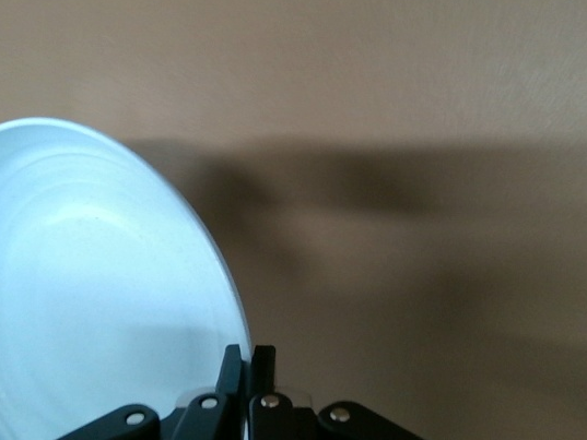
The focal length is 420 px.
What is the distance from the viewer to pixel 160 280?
18.6 centimetres

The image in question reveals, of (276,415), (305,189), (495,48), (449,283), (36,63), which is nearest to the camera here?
(276,415)

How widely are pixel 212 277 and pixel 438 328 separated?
11.1cm

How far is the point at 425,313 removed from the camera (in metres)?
0.208

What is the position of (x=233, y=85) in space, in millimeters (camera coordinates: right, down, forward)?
(-33, -73, 229)

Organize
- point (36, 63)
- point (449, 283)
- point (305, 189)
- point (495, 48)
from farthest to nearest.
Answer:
point (36, 63) > point (305, 189) > point (449, 283) > point (495, 48)

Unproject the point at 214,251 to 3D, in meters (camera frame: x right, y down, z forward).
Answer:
(-0.029, 0.012, 0.156)

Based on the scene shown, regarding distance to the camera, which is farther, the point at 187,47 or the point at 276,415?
the point at 187,47

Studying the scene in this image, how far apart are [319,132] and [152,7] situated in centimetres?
12.8

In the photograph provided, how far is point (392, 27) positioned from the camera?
190 millimetres

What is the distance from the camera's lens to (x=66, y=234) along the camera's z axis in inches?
7.56

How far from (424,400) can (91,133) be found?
0.197 m

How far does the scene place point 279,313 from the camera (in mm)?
241

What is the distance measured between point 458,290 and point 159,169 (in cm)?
18.3

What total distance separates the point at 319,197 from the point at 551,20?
12.2 centimetres

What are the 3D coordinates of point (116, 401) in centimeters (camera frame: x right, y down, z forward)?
(-8.5, 8.7, 19.9)

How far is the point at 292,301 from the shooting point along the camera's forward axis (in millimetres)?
236

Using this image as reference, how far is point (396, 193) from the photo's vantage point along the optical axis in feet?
0.668

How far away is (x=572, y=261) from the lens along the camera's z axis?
17.8 cm

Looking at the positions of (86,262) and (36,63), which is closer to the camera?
(86,262)

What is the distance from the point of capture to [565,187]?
174 millimetres

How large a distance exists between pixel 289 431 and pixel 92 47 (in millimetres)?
266

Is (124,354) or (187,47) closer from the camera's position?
(124,354)
